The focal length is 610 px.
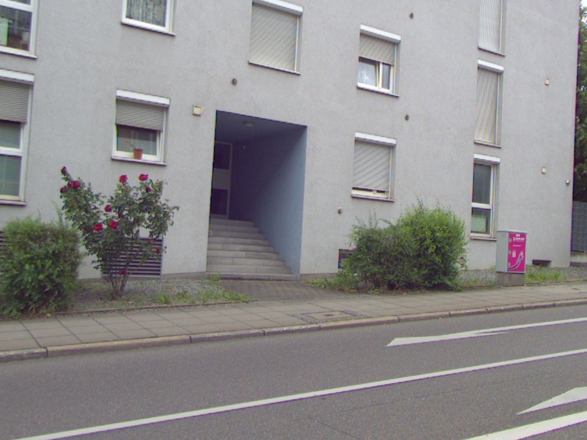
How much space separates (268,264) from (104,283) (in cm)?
502

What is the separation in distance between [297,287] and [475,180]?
854 cm

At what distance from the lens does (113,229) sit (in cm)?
1076

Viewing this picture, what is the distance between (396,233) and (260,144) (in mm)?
5516

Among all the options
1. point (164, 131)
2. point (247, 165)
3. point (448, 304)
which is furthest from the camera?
point (247, 165)

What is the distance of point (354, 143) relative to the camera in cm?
1604

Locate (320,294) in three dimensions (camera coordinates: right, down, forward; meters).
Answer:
(0.51, 1.38, 11.75)

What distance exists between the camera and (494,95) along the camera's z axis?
19.0m

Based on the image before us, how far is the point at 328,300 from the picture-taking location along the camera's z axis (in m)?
11.3

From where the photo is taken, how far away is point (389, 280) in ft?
44.4

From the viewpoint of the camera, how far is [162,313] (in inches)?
367

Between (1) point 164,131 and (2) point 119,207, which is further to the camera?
(1) point 164,131

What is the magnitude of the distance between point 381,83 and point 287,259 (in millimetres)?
5471

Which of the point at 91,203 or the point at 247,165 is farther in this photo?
the point at 247,165

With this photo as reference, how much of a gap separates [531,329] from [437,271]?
15.6ft

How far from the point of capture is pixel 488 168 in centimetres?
1895

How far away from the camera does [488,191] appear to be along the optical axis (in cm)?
1893

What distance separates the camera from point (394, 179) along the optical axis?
54.4 ft

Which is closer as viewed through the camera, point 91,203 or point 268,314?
point 268,314

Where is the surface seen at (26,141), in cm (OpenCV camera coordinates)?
(-513, -145, 1148)

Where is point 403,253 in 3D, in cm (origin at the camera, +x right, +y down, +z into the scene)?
(237, 70, 1330)

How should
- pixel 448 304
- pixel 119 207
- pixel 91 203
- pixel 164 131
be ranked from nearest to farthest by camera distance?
pixel 119 207, pixel 448 304, pixel 91 203, pixel 164 131

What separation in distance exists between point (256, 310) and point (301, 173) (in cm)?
566
